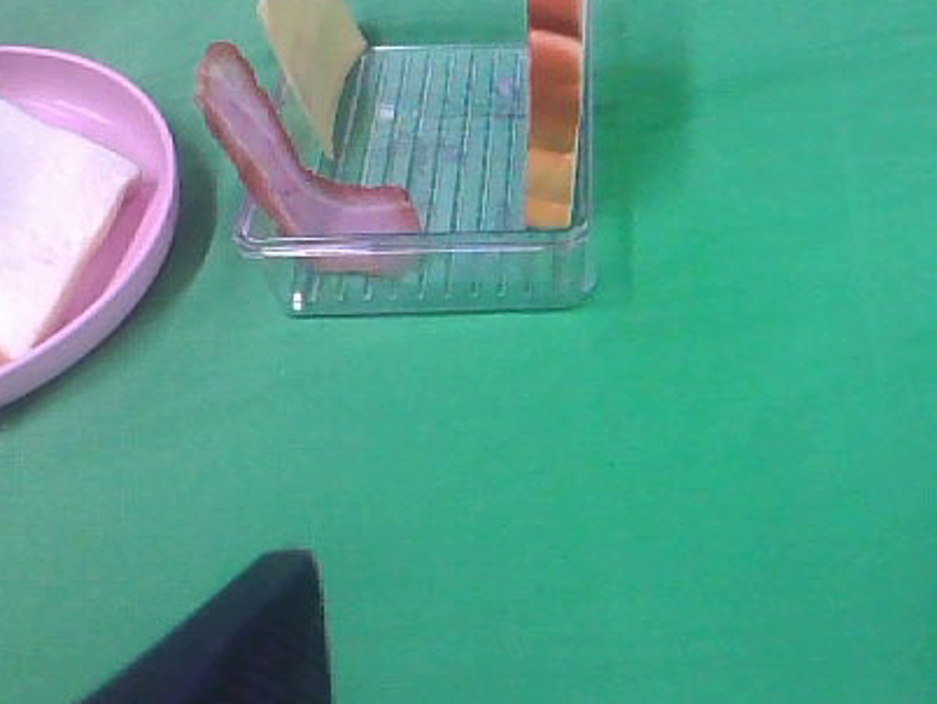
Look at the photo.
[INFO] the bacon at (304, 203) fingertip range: 39 cm
